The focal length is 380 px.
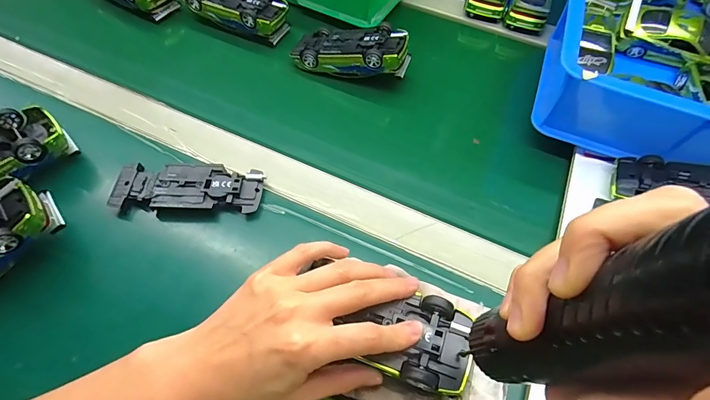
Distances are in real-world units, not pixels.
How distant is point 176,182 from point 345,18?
294mm

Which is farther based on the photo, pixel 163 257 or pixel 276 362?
pixel 163 257

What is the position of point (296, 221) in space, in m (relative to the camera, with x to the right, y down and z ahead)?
(-0.050, 0.019, 0.333)

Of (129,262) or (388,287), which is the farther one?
(129,262)

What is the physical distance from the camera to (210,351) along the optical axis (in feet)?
0.684

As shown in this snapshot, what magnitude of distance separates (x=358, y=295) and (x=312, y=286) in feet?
0.090

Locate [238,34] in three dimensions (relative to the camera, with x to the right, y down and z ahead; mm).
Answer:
(-140, -199, 460)

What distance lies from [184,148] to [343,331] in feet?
0.831

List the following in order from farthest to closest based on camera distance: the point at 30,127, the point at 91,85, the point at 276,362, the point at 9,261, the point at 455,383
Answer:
the point at 91,85 > the point at 30,127 > the point at 9,261 > the point at 455,383 > the point at 276,362

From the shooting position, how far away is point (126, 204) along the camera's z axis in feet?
1.067

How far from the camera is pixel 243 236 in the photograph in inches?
12.87

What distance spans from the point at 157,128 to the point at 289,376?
0.287m

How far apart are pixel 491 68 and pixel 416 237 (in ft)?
1.015

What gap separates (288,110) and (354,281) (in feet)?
1.236

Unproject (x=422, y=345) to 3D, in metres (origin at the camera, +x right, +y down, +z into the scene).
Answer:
(0.041, 0.088, 0.232)

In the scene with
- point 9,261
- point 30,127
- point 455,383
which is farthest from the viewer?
point 30,127

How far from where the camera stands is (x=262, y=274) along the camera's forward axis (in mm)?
232

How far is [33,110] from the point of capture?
0.339 metres

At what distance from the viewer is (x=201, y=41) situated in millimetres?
490

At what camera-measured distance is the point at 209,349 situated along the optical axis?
209 millimetres

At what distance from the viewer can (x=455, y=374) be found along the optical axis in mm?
230

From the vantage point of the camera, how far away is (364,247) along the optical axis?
0.327 metres
